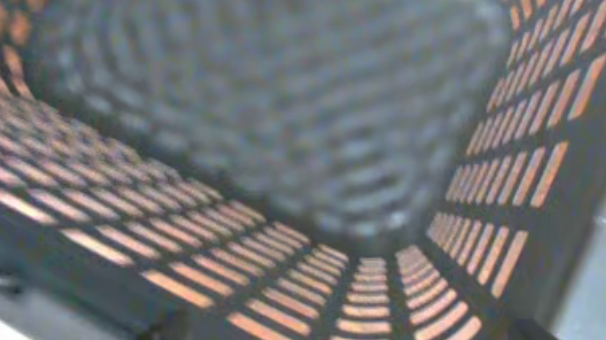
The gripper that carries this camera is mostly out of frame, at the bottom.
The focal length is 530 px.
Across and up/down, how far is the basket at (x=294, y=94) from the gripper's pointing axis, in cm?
left: 4.5 / down: 6.5
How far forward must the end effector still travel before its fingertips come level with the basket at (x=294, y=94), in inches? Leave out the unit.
12.6
